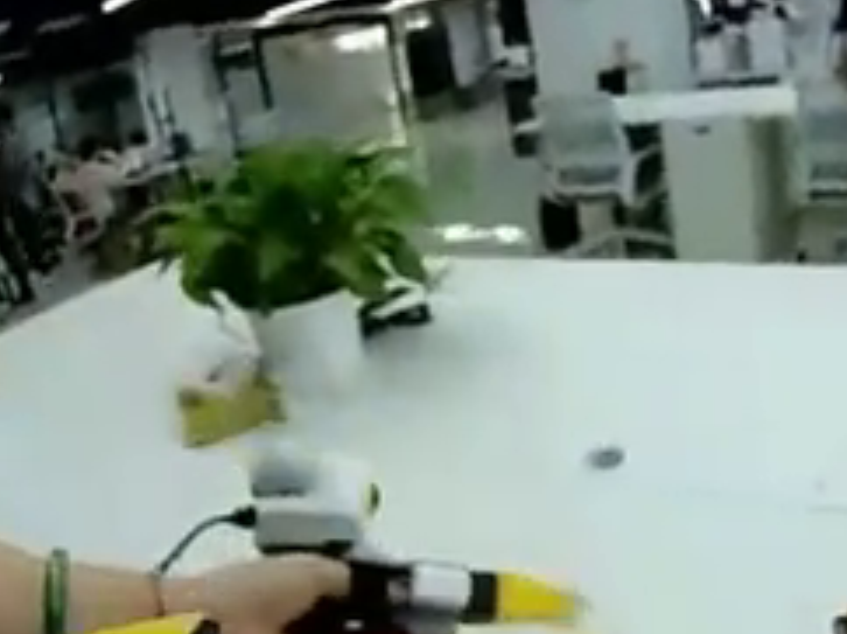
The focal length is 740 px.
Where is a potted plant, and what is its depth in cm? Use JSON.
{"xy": [295, 236], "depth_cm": 87.3}
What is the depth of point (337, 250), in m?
0.89
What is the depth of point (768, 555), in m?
0.53
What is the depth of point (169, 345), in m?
1.26
